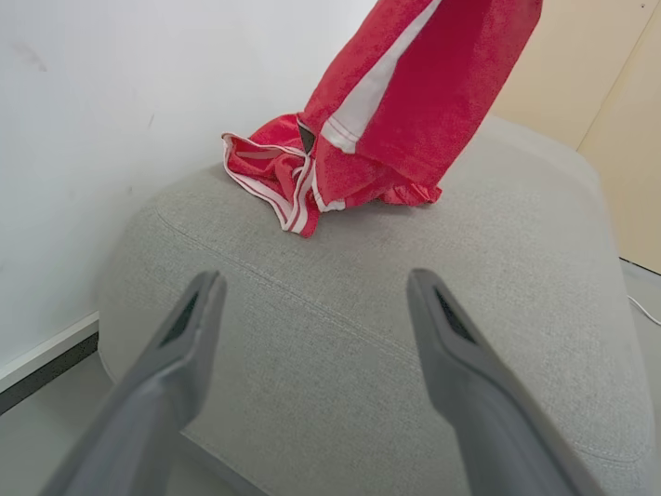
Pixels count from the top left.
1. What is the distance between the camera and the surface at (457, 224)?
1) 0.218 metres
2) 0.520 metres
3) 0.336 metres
2
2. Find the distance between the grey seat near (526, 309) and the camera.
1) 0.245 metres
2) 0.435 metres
2
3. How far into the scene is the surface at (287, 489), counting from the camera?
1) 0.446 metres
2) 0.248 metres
1
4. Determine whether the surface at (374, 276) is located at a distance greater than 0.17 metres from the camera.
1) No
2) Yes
2
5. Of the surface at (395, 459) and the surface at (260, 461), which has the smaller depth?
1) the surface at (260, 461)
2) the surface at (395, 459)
2
